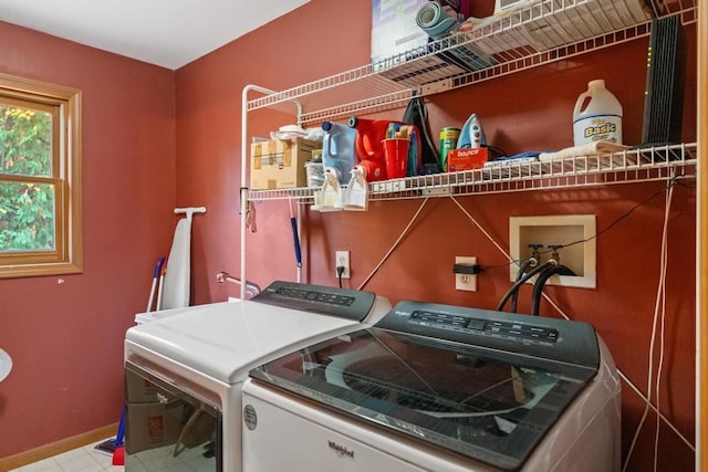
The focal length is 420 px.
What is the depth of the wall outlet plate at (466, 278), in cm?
145.1
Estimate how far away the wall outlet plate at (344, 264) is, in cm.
184.9
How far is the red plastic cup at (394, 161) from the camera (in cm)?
136.2
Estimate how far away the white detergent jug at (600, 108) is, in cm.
107.5
